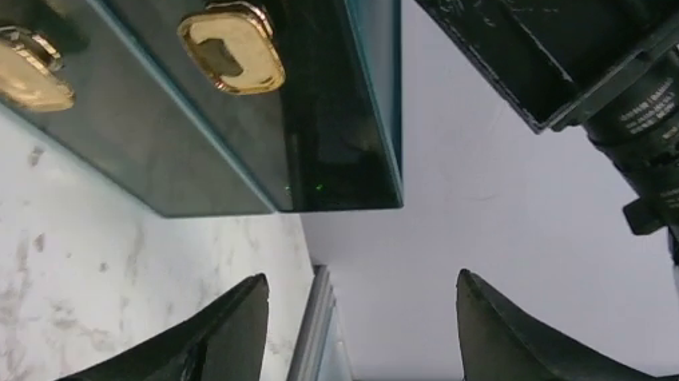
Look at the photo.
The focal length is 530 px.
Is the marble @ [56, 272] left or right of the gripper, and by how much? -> left by 14.9 cm
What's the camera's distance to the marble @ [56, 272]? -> 25.4 cm
